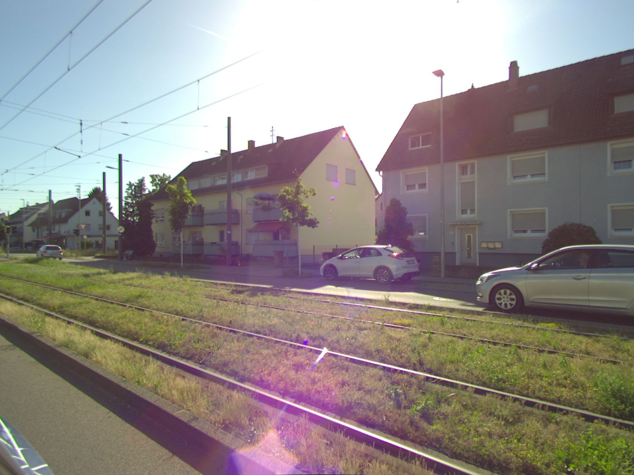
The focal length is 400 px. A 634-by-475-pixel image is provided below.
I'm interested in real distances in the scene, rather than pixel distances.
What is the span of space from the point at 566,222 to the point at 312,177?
18918 millimetres

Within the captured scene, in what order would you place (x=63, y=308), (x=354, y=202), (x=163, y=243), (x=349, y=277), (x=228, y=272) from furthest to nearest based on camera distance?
(x=163, y=243) → (x=354, y=202) → (x=228, y=272) → (x=349, y=277) → (x=63, y=308)

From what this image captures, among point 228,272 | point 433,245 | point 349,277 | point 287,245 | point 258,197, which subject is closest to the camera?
point 349,277

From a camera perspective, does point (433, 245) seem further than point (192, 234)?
No

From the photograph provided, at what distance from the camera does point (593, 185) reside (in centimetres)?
1830

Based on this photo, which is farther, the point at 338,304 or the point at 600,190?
the point at 600,190

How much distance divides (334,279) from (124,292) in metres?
7.80

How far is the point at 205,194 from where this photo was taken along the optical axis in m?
39.5

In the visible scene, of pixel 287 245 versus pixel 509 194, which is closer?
pixel 509 194

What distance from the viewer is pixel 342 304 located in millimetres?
10066

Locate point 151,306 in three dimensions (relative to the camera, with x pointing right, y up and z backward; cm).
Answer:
(-404, -163, -969)

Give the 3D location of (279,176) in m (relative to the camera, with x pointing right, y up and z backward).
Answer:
(-3.24, 5.04, -33.75)

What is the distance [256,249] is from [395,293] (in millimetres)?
20632

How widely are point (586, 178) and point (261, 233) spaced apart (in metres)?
21.8

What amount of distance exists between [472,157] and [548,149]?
3.76 metres

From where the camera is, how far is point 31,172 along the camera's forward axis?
33.0 meters

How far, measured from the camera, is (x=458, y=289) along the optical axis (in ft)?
47.2

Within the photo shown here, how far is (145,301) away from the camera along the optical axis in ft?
33.6

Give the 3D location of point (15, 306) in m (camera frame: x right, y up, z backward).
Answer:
(-7.33, -1.65, -9.70)

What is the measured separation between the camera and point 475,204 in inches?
868

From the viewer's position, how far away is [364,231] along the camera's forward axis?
38.3m

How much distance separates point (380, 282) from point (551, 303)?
7.34m

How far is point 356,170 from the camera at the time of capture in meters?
37.5
